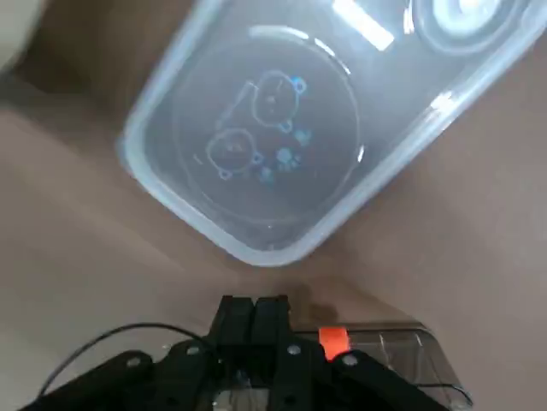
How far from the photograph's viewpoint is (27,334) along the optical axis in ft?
0.754

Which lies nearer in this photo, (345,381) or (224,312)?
(345,381)

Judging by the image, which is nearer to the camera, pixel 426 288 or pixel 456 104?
pixel 456 104

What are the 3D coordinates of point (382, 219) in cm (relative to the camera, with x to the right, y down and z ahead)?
(5.6, 0.6, 17.4)

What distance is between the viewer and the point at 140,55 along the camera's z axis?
150 millimetres

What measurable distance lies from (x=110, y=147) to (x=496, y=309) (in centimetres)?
23.3

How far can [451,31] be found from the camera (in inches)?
5.35

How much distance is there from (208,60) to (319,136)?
2.40 inches

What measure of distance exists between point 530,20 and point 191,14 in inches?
5.47

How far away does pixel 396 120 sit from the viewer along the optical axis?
152 millimetres

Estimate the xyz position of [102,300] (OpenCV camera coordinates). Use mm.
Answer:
(-112, 59, 212)

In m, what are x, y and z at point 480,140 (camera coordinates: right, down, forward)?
(0.096, -0.032, 0.154)

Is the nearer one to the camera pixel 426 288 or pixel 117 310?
pixel 426 288

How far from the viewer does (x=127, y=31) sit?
146 mm

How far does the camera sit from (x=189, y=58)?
0.485 feet

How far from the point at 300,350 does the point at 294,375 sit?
1.3cm

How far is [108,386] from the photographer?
0.087 m

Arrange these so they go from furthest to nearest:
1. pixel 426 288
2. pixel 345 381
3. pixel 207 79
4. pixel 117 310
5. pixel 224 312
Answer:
pixel 117 310
pixel 426 288
pixel 207 79
pixel 224 312
pixel 345 381

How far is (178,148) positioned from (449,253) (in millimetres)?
154

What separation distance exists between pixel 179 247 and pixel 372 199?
0.110 m

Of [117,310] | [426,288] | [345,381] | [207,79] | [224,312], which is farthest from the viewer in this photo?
[117,310]

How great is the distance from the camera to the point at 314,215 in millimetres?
175

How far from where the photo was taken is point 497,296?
7.40 inches
